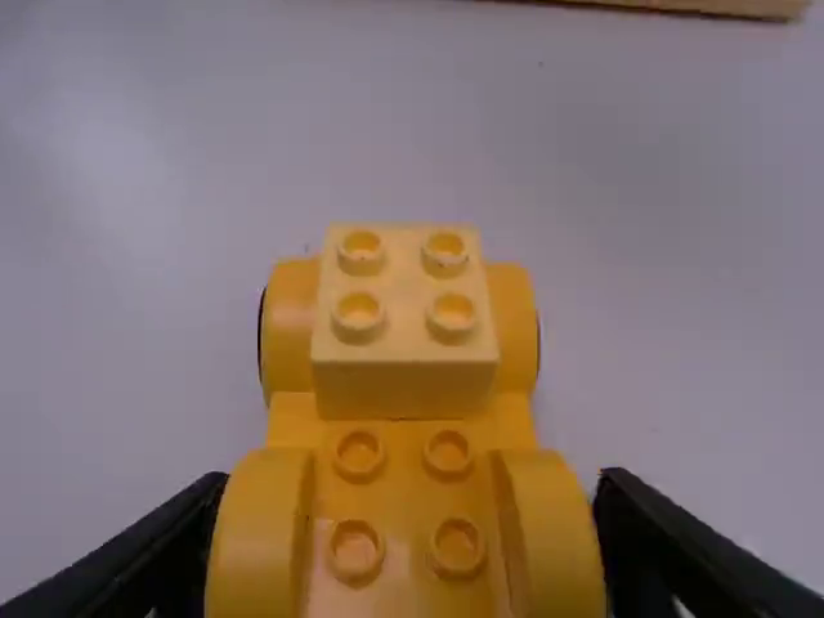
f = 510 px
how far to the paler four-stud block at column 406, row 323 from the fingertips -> Around 34 millimeters, I'd say.
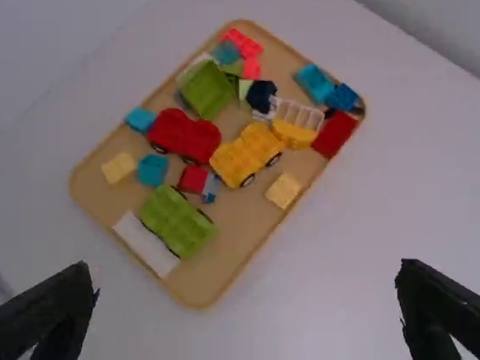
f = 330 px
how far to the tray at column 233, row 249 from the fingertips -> Around 346 millimeters, I'd say.
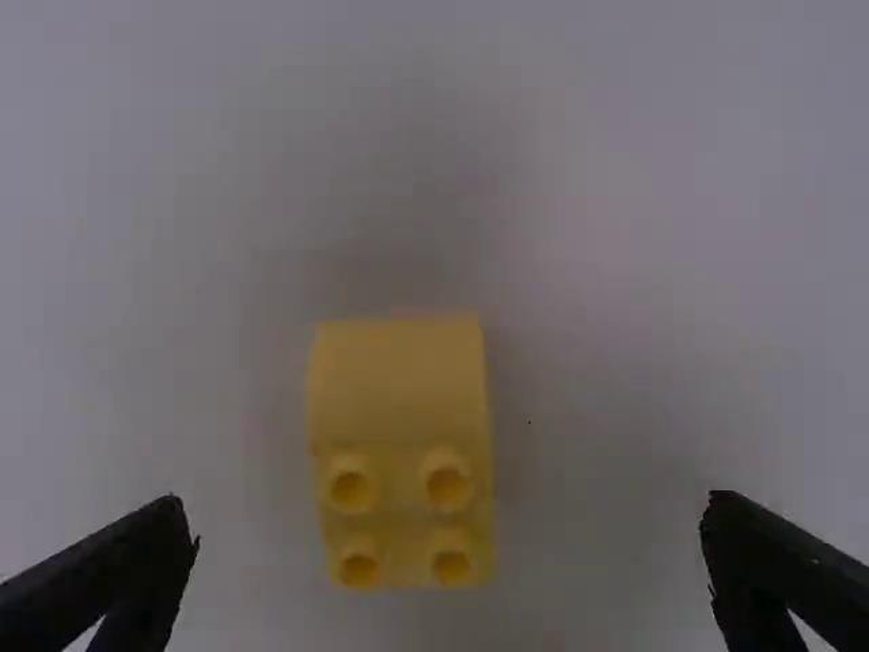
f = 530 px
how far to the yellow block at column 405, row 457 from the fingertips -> Around 16 millimeters, I'd say.
